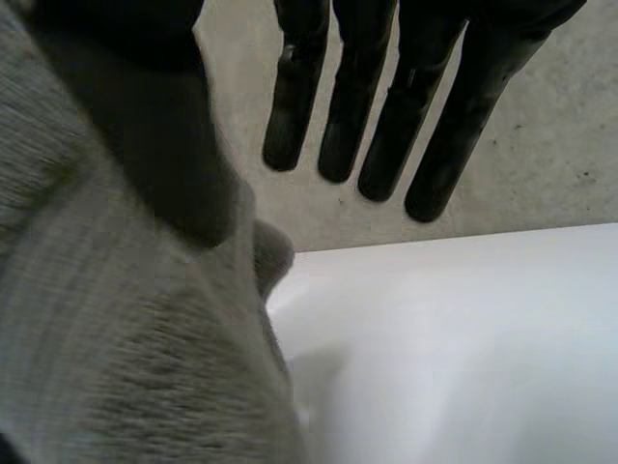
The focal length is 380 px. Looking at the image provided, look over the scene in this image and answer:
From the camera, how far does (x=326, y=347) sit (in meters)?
0.396

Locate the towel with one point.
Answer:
(98,320)

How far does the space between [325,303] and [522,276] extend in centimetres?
24.5

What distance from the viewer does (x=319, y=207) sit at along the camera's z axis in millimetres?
842

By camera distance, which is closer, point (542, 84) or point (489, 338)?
point (489, 338)

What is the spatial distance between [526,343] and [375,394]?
134 mm

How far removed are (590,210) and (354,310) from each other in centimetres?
39.9

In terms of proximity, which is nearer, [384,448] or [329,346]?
[384,448]

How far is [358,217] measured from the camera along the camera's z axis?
79.2 centimetres

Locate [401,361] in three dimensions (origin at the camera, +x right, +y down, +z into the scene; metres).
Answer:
(0.085, 0.117, 0.336)

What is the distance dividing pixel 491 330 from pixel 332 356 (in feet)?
0.491

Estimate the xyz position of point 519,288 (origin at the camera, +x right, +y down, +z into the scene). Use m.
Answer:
(0.235, 0.065, 0.415)

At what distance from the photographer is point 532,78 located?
1.837 ft

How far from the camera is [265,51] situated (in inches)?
31.82

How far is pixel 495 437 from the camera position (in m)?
0.230

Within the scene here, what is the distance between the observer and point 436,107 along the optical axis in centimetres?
64.4

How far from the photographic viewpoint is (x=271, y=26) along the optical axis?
30.77 inches
